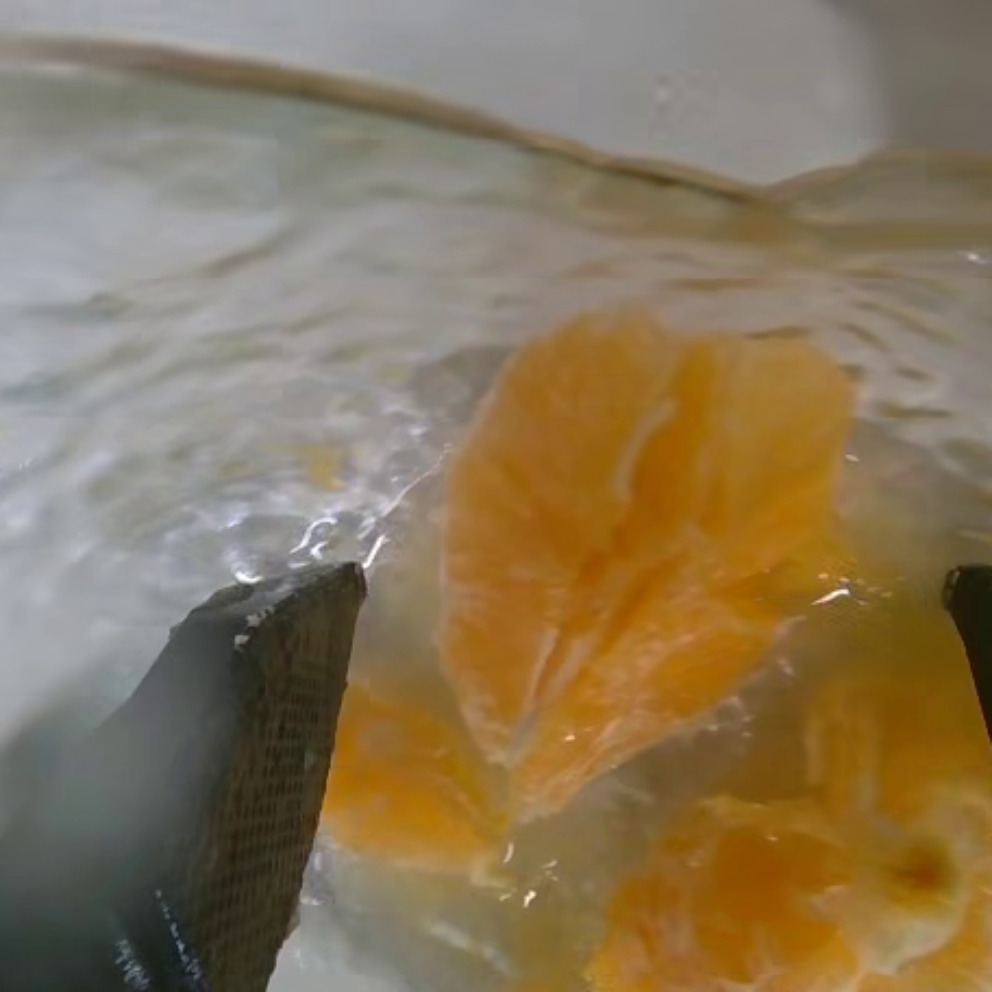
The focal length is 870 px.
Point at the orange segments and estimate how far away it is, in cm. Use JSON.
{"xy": [634, 547], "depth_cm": 8.6}
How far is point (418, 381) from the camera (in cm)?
9.7
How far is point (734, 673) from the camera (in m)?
0.096
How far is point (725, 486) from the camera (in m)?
0.083
